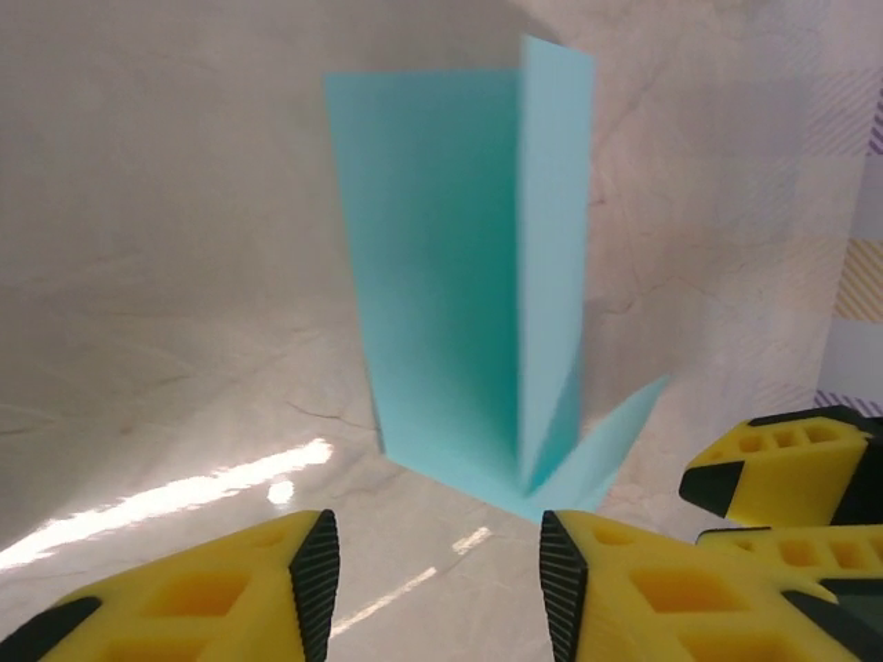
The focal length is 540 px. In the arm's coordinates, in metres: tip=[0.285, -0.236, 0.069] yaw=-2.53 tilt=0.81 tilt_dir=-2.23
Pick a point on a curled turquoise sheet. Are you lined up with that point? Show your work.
Curled turquoise sheet: pixel (464, 164)
Going straight down, the gripper lands at: (282, 447)
Offset right in the image ≈ 0.060 m
Offset up in the image ≈ 0.067 m
Image right, in the arm's axes = (cos(yaw), sin(yaw)) = (cos(-2.53), sin(-2.53)) = (-0.819, -0.574)
Image up, in the arm's axes = (-sin(yaw), cos(yaw)) = (0.574, -0.819)
Move = offset right × image right + offset up × image up = 0.060 × (-0.819, -0.574) + 0.067 × (0.574, -0.819) = (-0.011, -0.089) m
Target = tip + move = (0.285, -0.236) + (-0.011, -0.089) = (0.274, -0.325) m
Length of the move = √((-0.011)² + (-0.089)²) = 0.090 m
Lined up (within 0.02 m)? 0.090 ≥ 0.02, so no
